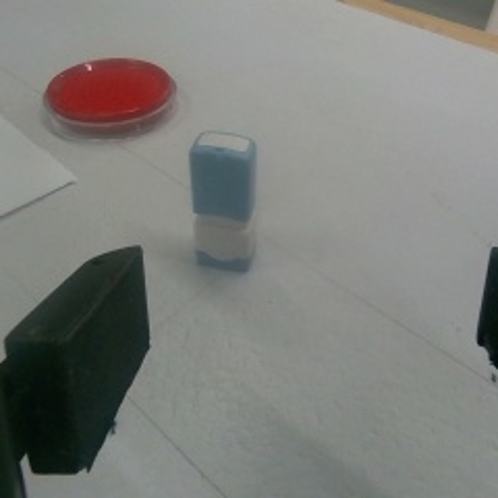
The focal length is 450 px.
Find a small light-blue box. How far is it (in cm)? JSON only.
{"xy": [223, 150], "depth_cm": 16.0}
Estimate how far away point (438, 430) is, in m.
0.155
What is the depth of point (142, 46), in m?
0.358
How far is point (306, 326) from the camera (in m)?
0.182
